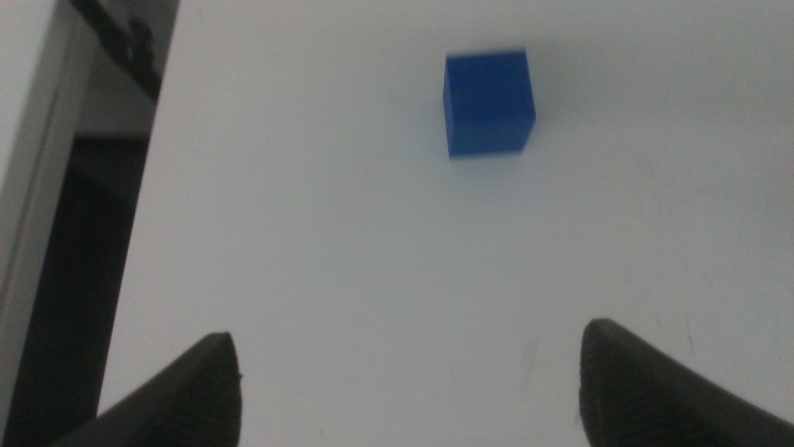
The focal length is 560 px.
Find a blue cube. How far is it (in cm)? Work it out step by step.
Pixel: (489, 104)
Opposite edges: (484, 53), (493, 152)
Span in pixels = √((493 - 484)² + (152 - 53)²) = 99 px
True span ≈ 6.2 cm
Depth = focal length × true span / span in pixels = 560 × 6.2 / 99 = 35.1 cm
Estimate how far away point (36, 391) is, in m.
0.375
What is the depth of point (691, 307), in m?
0.337
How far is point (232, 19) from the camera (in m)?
0.428
